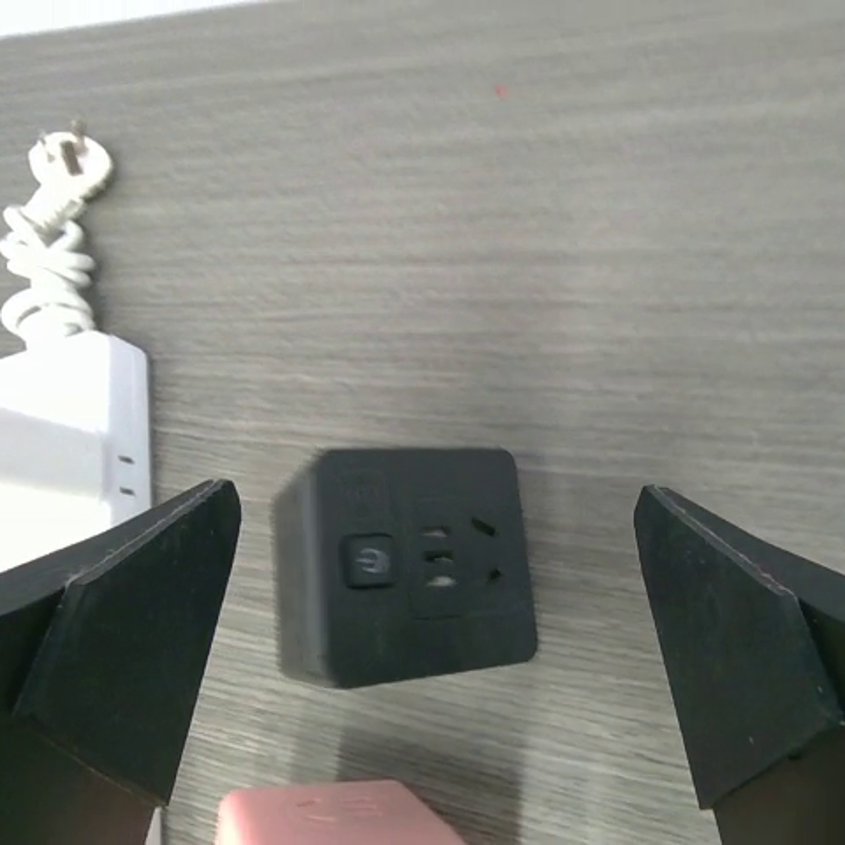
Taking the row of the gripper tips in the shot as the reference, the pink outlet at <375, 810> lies below it.
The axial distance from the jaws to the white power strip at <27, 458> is 5.4 cm.
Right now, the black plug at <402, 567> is 3.0 cm from the gripper tips.
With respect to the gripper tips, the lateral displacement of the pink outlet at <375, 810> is 1.7 cm to the left.
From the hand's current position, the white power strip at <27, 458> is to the left.
